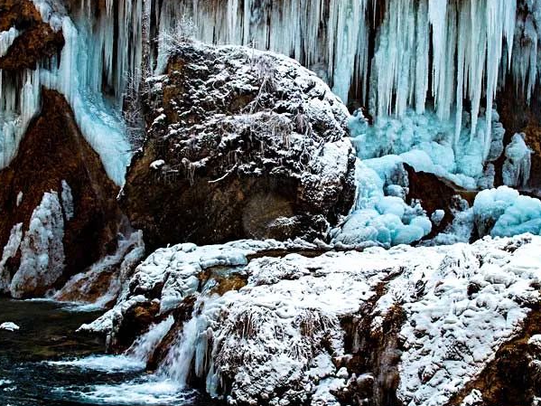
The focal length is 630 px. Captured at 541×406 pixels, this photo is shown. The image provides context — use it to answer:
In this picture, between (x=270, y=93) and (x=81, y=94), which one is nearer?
(x=270, y=93)

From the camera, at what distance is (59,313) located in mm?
13769

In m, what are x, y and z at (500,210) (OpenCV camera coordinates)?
(5.28, 0.17, 14.12)

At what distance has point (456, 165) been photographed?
1708 centimetres

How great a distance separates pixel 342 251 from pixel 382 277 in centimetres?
282

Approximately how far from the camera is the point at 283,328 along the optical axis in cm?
761

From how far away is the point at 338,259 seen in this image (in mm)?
9476

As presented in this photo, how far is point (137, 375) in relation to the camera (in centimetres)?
864

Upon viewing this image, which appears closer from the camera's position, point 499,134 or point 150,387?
point 150,387

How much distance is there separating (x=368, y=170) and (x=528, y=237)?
6.87m

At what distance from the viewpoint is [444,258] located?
24.3 feet

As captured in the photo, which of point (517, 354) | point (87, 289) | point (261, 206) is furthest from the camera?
point (87, 289)

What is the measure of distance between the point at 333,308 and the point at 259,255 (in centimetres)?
325

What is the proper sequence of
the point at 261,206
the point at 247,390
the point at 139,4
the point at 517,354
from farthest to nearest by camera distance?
1. the point at 139,4
2. the point at 261,206
3. the point at 247,390
4. the point at 517,354

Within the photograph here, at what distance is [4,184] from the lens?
57.4 feet

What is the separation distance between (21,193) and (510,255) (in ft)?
46.1

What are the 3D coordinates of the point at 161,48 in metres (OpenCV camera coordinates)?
(-2.42, -3.44, 14.21)

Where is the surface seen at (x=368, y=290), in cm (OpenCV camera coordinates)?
(126, 112, 798)

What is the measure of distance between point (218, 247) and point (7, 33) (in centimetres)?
1034

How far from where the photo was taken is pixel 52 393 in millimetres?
7672

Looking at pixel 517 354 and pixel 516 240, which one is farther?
pixel 516 240

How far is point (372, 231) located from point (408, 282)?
453cm

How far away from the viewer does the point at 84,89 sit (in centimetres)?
1862
